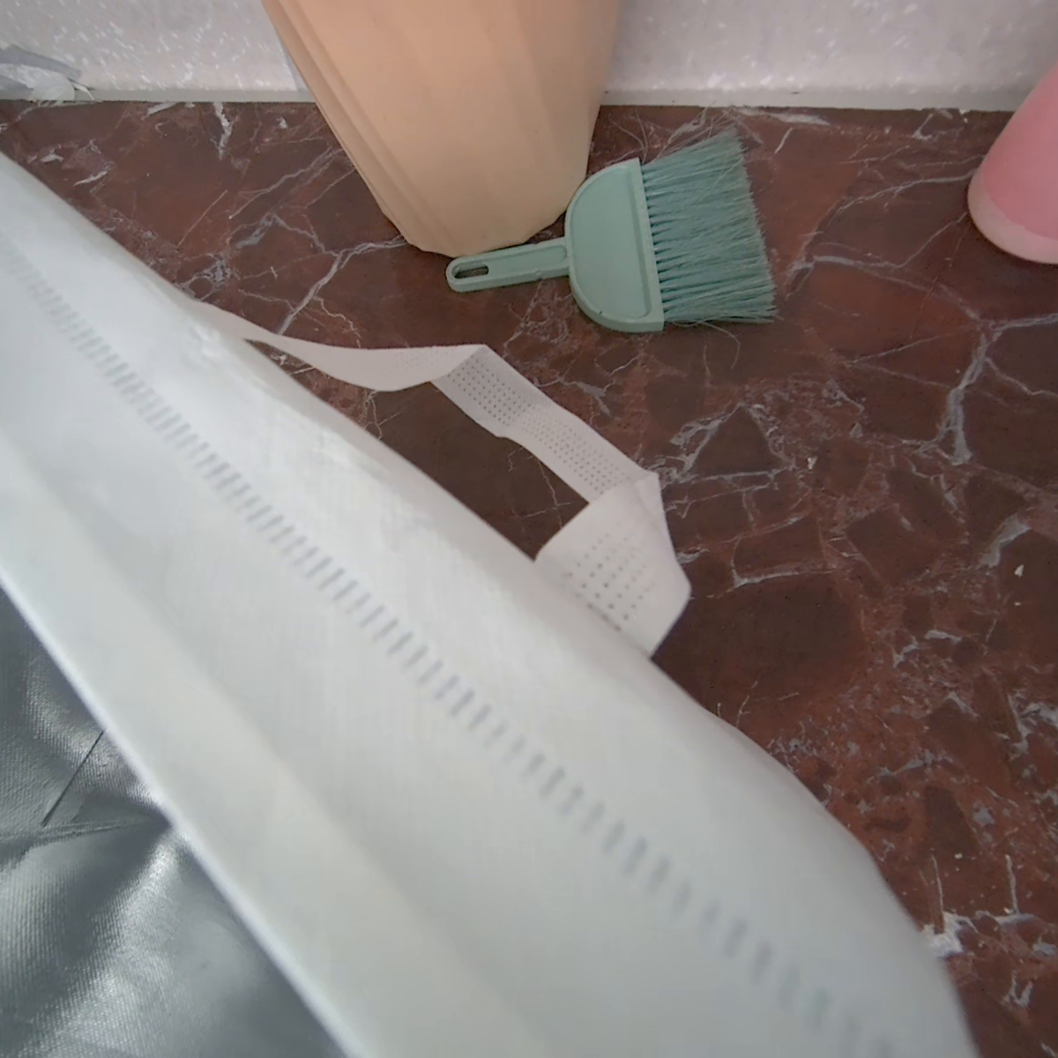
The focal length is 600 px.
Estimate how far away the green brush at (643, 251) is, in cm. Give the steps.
Actual span ≈ 16.9 cm
Endpoints: (486, 289), (757, 224)
Span in pixels = sqrt((757 - 486)^2 + (289 - 224)^2) = 279 px
Depth = focal length * actual span / span in pixels = 600 * 16.9 / 279 = 36.3 cm
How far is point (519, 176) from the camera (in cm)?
34.4
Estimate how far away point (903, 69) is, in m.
0.397
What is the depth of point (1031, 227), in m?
0.322
